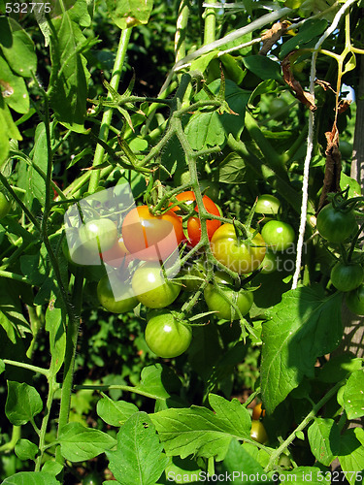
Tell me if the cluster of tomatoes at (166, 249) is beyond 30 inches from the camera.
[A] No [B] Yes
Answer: A
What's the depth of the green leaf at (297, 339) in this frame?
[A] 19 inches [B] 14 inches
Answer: B
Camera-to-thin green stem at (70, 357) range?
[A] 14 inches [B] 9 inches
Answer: A
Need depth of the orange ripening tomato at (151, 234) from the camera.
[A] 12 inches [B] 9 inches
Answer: A
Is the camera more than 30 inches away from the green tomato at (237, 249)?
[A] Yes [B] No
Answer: B
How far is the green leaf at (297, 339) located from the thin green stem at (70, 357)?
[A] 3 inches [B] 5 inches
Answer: B
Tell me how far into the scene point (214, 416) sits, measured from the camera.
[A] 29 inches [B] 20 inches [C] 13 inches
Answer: C
